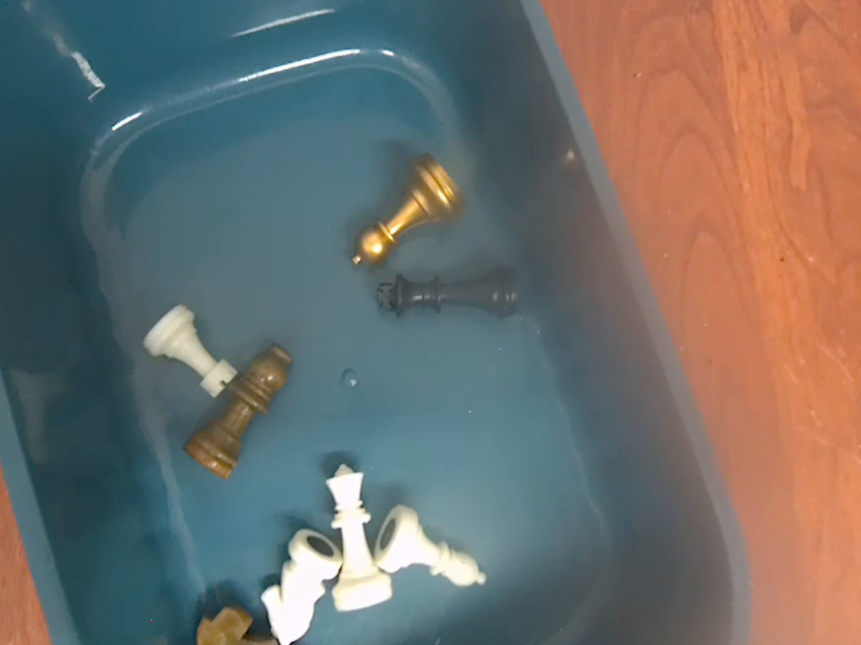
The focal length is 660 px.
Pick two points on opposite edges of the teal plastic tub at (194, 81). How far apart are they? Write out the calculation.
True size ≈ 16.5 cm
Edges: (10, 495), (651, 297)
Size in the image = √((651 − 10)² + (495 − 297)²) = 671 px
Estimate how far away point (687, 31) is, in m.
0.27
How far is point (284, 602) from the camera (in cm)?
21.0
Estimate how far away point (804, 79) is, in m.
0.27
